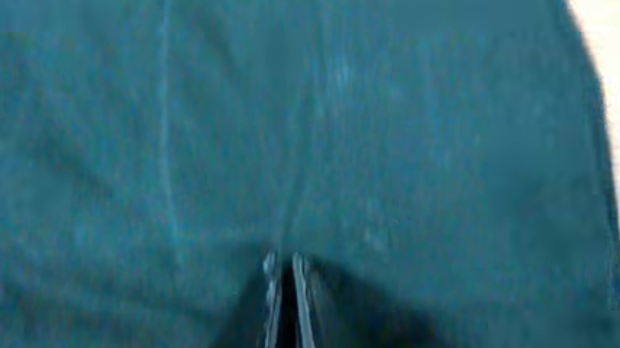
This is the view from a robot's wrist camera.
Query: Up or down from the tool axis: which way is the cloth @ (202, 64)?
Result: Up.
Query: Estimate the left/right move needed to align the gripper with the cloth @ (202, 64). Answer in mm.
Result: Left 22 mm.
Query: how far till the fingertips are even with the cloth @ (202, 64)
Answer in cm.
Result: ~3.0 cm.
